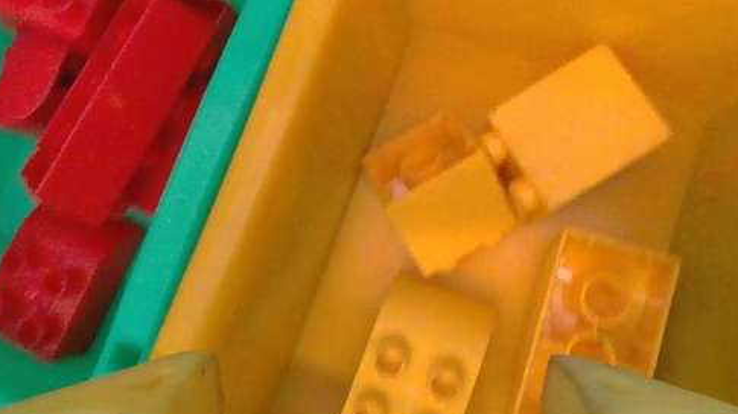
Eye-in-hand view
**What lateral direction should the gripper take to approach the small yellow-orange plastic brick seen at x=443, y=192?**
right

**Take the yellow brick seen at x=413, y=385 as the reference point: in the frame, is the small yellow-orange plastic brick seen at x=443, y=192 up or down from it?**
up

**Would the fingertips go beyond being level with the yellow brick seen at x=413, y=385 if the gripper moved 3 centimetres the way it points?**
No

